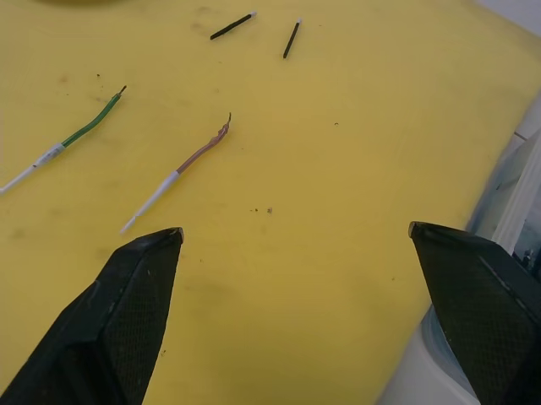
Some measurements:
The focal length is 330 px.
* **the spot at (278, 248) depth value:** 18cm.
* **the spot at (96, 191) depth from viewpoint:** 18cm.
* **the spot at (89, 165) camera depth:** 19cm.
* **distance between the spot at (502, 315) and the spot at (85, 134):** 21cm.
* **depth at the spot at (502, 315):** 6cm.
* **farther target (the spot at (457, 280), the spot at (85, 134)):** The spot at (85, 134).
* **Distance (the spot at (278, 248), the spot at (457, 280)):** 11cm.
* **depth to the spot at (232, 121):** 22cm.
